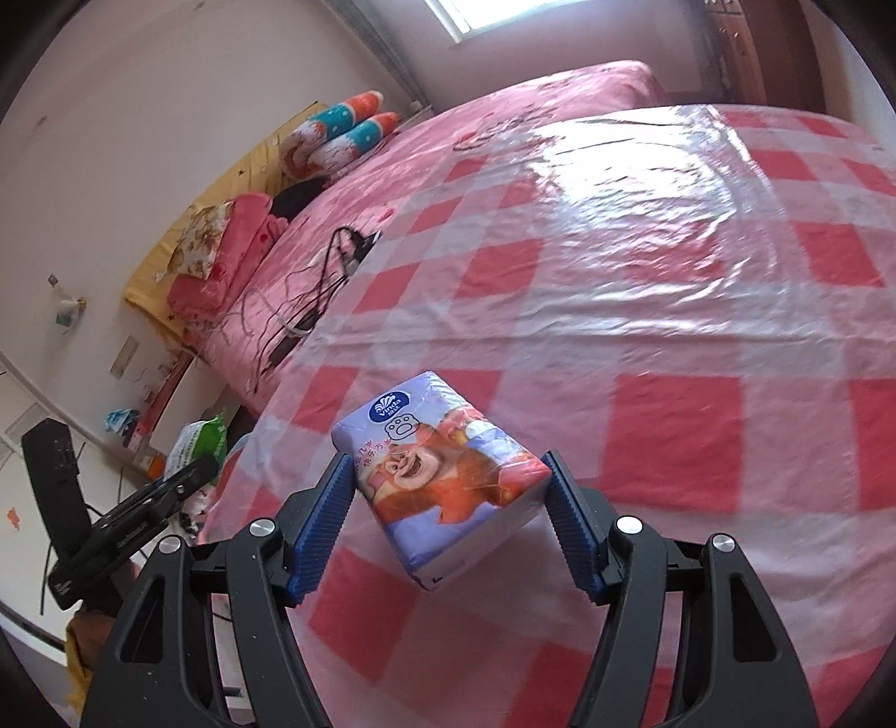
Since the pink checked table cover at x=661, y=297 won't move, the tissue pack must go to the right in the image to meet it.
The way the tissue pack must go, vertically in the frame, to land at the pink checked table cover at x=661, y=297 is up.
